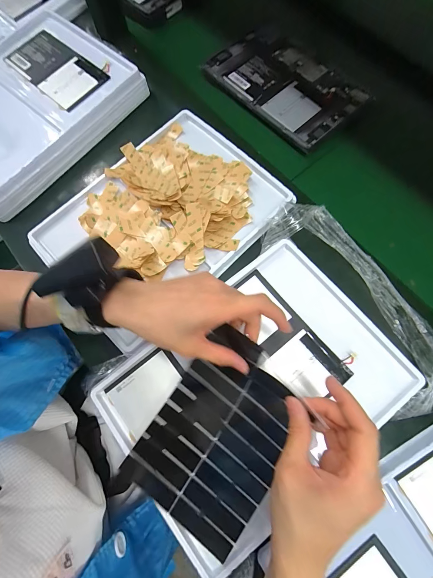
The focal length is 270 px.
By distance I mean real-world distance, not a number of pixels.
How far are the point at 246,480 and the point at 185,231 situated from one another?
0.996ft

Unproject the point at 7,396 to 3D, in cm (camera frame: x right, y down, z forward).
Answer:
(-17.5, 9.0, 22.9)

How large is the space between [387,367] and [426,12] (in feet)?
3.089

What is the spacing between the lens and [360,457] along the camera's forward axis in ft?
0.691

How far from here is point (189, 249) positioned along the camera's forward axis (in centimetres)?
37.5

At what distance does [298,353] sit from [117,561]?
27.8cm

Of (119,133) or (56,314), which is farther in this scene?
(119,133)

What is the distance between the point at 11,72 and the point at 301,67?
49.8 cm

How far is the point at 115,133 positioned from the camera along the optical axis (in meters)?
0.466

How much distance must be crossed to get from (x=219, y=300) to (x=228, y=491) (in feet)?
0.711

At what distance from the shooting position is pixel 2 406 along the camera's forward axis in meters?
0.221

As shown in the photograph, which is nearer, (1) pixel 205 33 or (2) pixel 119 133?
(2) pixel 119 133

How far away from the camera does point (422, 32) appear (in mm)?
725

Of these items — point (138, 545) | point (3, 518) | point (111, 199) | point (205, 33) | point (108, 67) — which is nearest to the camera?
point (3, 518)

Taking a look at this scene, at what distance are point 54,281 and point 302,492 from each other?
263 mm

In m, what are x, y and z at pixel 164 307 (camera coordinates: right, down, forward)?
(-0.046, 0.016, 0.243)

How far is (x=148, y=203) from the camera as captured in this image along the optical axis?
395 mm

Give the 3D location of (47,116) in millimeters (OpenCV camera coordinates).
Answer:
(-269, -275, 438)

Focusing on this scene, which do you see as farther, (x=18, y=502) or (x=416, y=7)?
(x=416, y=7)

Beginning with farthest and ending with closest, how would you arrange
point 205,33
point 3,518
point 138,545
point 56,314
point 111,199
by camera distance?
1. point 205,33
2. point 111,199
3. point 138,545
4. point 56,314
5. point 3,518

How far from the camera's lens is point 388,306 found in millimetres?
359

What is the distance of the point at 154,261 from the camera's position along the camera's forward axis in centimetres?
37.7

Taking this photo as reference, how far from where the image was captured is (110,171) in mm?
419
